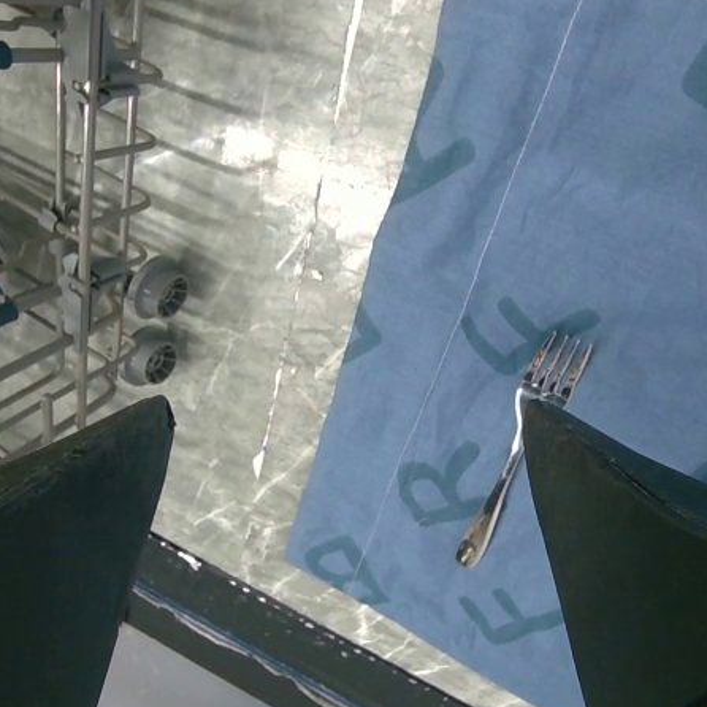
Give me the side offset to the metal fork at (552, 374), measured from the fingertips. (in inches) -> 3.5 in right
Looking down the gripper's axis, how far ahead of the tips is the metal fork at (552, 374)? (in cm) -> 8.9 cm
